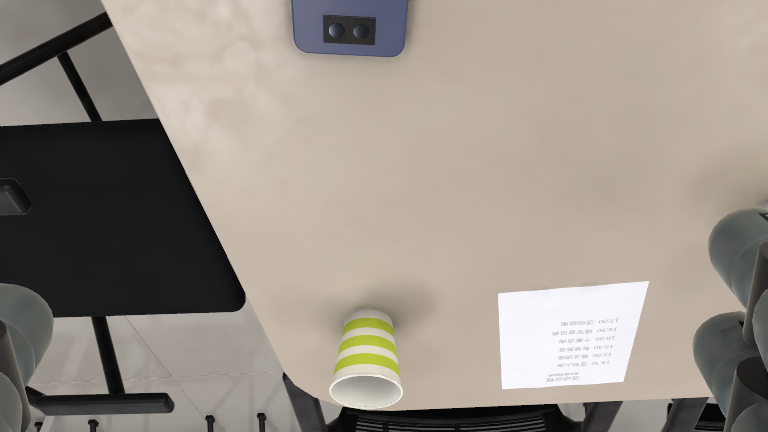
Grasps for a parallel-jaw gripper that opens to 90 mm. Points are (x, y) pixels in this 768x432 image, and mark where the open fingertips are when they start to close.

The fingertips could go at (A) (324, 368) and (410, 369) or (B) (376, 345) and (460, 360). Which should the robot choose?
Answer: A

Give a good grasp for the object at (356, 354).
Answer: [[323, 363], [410, 366]]

